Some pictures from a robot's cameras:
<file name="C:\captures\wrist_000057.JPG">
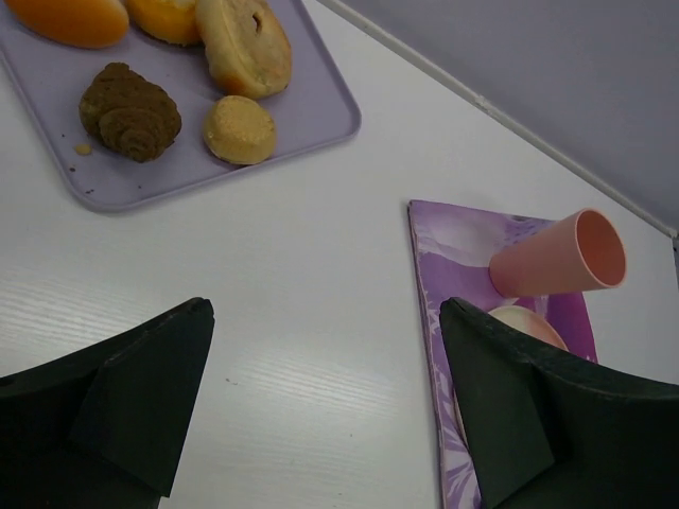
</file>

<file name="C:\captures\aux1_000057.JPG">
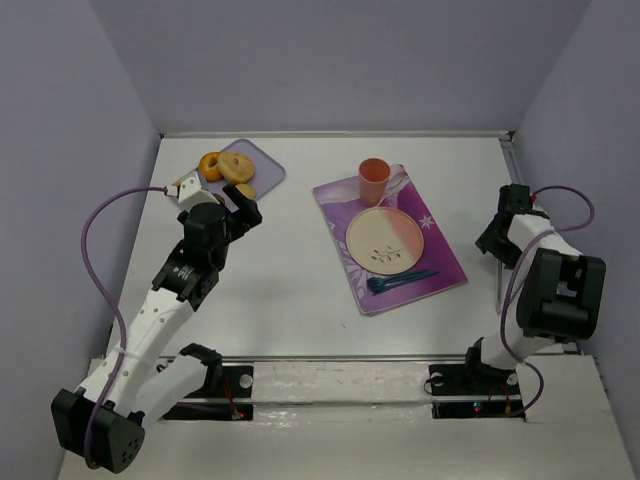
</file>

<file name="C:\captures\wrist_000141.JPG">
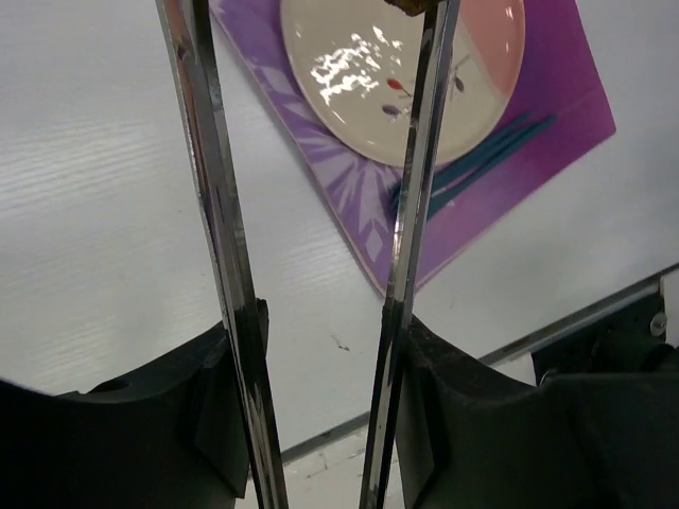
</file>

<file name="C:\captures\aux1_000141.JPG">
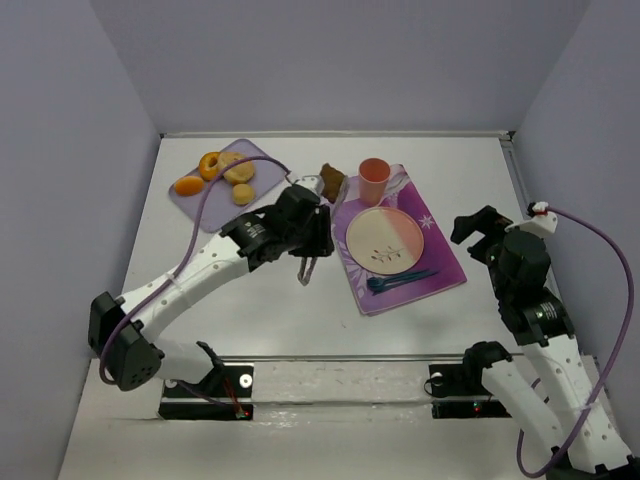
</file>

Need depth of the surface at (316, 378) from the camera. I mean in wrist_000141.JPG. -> Maybe 0.354 metres.
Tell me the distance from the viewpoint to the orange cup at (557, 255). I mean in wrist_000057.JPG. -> 0.424 metres, roughly.
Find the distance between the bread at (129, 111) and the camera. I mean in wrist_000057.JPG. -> Looks like 0.302 metres.
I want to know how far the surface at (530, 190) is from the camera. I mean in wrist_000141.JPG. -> Maybe 0.390 metres.
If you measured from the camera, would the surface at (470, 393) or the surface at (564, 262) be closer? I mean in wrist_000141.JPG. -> The surface at (470, 393), I think.
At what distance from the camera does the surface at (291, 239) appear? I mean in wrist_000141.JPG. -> Close to 0.322 metres.
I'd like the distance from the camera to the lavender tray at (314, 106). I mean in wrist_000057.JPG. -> About 0.454 metres.
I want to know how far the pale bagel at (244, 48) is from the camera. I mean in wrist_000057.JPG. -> About 0.362 metres.
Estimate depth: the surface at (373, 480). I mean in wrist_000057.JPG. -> It's 0.374 metres away.
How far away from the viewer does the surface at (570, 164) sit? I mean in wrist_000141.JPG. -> About 0.397 metres from the camera.
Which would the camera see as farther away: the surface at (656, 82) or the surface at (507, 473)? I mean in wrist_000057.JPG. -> The more distant is the surface at (656, 82).
